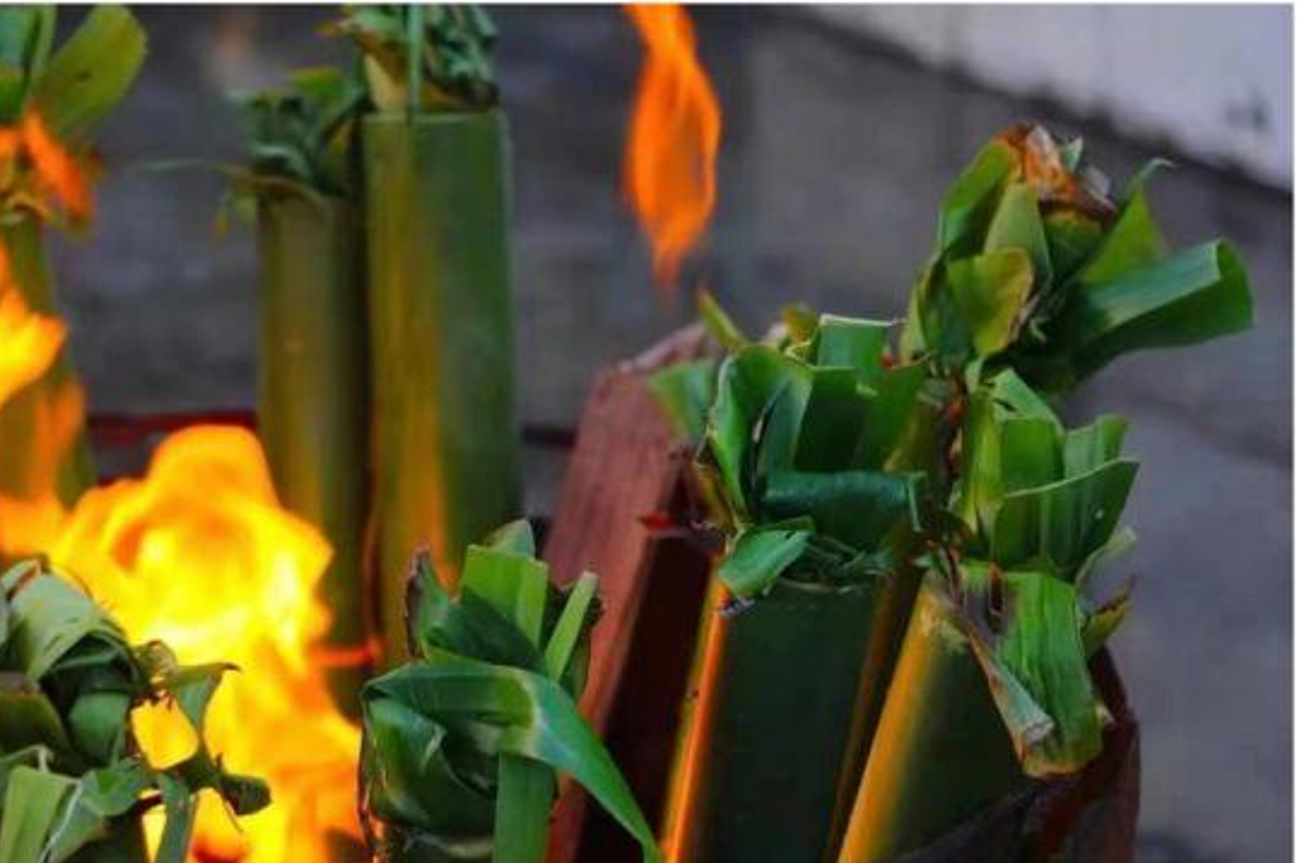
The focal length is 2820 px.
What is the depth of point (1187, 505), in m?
1.662
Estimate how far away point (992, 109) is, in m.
1.789
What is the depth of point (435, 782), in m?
0.943
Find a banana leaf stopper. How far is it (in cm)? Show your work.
Pixel: (1035, 565)
Opposite edges: (1011, 372), (1045, 772)
Span in pixels = sqrt((1045 - 1011)**2 + (772 - 372)**2) = 401 px
Actual span ~ 14.0 cm
Distance = focal length * actual span / span in pixels = 2820 * 14.0 / 401 = 98.5 cm
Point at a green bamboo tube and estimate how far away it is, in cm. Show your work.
Pixel: (439, 343)
Opposite edges: (401, 661), (444, 116)
Span in pixels = sqrt((444 - 401)**2 + (661 - 116)**2) = 547 px
Actual span ~ 25.0 cm
Distance = focal length * actual span / span in pixels = 2820 * 25.0 / 547 = 128.9 cm
